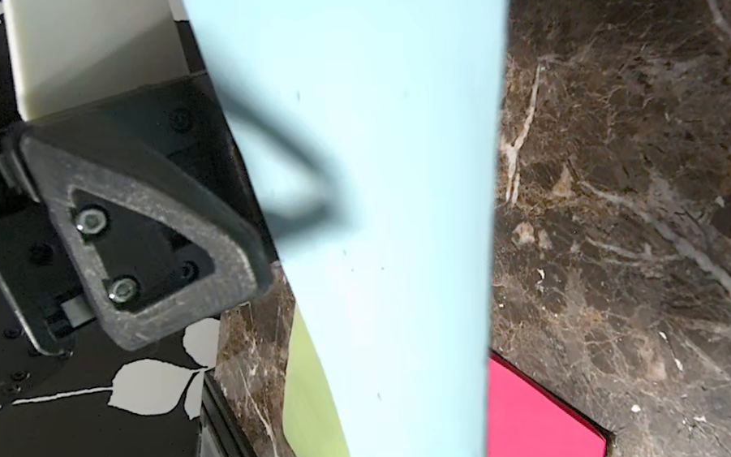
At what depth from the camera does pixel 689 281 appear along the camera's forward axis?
0.658ft

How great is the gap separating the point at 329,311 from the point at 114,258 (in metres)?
0.056

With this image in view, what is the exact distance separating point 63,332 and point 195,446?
70.4 cm

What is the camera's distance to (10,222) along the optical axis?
0.577 feet

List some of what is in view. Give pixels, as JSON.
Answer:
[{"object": "sheet", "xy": [359, 32]}]

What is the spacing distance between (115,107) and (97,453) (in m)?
0.723

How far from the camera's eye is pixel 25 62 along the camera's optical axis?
0.554 feet

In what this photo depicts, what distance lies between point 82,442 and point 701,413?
0.755 metres

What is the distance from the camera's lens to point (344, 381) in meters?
0.172

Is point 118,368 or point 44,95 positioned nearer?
point 44,95

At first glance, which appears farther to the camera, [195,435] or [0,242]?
[195,435]

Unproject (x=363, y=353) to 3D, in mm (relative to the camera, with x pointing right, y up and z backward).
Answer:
(1, -31, -152)

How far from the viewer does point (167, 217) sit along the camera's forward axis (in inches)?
5.96

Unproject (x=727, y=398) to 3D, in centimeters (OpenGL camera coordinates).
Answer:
(13.7, -6.1, -18.9)

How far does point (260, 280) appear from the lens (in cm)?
15.2

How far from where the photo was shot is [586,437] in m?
0.244

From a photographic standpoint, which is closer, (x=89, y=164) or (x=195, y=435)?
(x=89, y=164)

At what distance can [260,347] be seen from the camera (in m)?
0.623
